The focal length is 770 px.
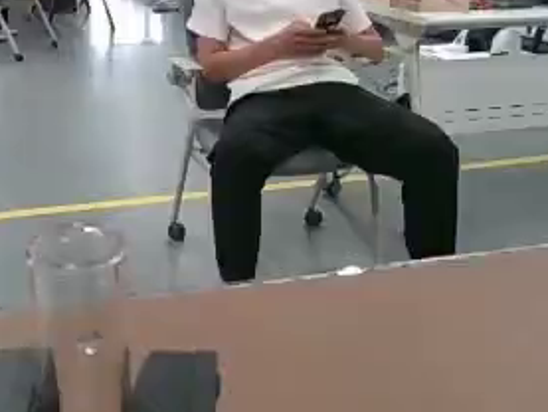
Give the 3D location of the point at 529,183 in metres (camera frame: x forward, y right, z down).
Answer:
(3.200, 0.979, -0.097)

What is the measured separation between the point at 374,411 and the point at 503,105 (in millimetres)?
2324

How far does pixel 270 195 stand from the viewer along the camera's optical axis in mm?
2949

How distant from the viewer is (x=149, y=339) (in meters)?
0.62

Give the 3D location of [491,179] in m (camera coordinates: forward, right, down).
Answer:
(3.225, 0.846, -0.113)

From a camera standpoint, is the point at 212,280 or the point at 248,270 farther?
the point at 212,280

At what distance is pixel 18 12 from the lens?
5.85 metres

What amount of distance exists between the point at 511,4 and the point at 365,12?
21.12 inches

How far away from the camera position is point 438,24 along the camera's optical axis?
2.33 metres

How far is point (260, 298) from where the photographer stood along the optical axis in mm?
704

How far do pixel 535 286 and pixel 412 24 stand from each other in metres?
1.72

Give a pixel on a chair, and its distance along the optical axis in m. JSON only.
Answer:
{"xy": [299, 163], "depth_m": 2.041}

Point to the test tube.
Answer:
(76, 317)

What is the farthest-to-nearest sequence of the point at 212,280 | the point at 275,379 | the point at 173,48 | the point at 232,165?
the point at 173,48 → the point at 212,280 → the point at 232,165 → the point at 275,379

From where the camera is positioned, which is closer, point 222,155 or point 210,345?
point 210,345

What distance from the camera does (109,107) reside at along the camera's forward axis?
3941 mm

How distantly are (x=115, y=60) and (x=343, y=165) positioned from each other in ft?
10.69

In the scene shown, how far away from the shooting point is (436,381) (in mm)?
615

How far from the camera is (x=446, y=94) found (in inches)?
104.60
